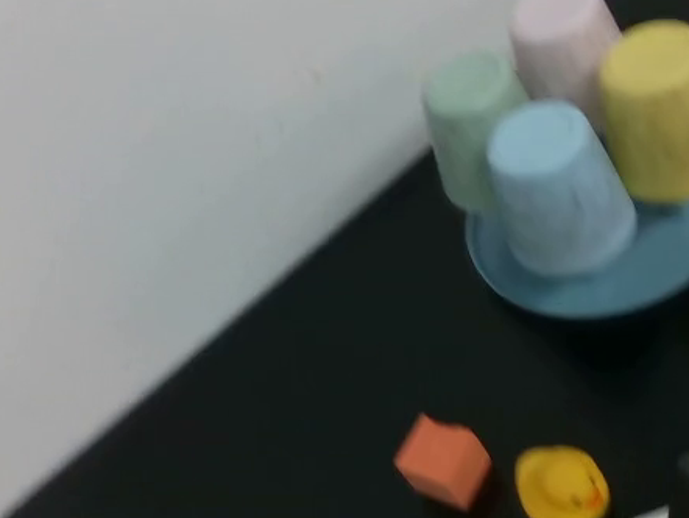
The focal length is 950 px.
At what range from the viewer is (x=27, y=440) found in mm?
719

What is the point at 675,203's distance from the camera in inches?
21.88

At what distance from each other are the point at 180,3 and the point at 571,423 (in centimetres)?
36.3

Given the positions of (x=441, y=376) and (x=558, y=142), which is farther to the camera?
(x=441, y=376)

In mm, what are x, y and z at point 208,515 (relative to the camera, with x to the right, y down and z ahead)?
(-92, 175, 647)

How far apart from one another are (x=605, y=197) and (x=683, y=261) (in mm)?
90

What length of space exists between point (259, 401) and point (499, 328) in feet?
0.61

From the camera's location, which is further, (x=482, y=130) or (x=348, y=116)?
(x=348, y=116)

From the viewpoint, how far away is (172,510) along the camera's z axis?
0.66m

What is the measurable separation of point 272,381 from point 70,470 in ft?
0.56

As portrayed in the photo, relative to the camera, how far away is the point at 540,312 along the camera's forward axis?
63.5 centimetres

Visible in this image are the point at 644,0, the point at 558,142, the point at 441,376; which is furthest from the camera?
the point at 644,0

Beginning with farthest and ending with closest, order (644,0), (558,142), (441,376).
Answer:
(644,0), (441,376), (558,142)

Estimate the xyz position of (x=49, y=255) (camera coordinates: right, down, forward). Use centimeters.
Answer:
(-20.0, -0.2, 65.6)

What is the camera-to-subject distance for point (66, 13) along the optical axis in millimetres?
586

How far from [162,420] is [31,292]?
0.14 metres

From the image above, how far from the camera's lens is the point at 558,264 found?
0.57 metres

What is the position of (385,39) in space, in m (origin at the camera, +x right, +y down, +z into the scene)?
(0.031, -0.166, 0.723)

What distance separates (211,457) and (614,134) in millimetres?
358

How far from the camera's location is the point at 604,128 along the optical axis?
0.56 meters

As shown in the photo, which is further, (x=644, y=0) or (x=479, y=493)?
(x=644, y=0)

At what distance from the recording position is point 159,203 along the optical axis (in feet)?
2.24

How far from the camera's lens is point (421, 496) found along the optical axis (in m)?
0.59
